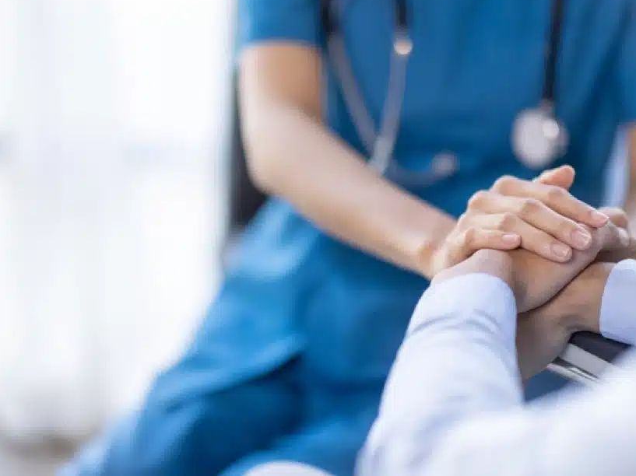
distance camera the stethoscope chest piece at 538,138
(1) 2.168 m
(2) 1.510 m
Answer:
(2)
